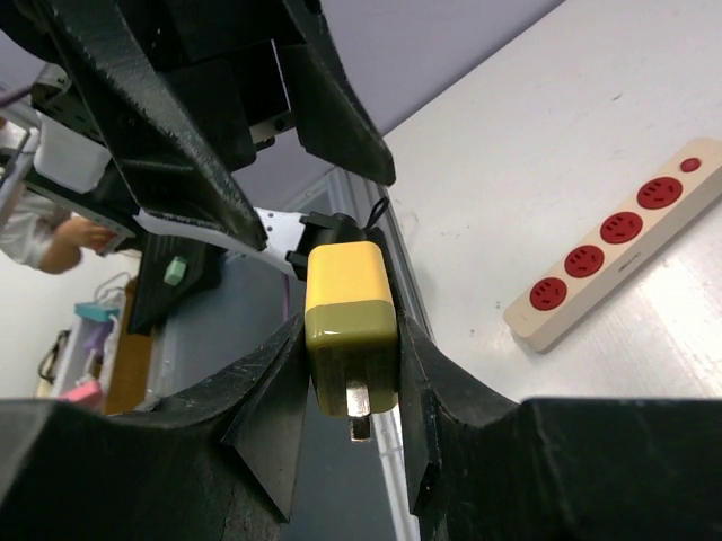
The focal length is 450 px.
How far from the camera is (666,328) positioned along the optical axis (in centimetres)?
38.2

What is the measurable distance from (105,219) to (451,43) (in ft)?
1.76

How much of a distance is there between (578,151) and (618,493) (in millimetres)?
558

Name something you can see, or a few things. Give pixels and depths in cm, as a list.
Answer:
- metal prong (357,426): 12.6 cm

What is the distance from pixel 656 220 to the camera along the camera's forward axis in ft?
1.29

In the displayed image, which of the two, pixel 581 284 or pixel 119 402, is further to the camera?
pixel 119 402

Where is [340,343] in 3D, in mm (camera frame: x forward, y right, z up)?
(121, -8, -20)

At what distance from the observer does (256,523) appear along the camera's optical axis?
85mm

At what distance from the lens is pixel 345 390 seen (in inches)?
5.14

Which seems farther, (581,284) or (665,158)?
(665,158)

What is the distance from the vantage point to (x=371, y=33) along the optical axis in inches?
24.97

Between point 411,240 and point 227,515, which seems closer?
point 227,515

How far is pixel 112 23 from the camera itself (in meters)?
0.15

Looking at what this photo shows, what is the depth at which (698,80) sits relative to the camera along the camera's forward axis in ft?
1.52

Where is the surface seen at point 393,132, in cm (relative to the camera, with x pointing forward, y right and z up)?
(75.3, 3.9, 23.2)

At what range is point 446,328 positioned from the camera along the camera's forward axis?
0.52m

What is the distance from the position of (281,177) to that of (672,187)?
1.958 feet
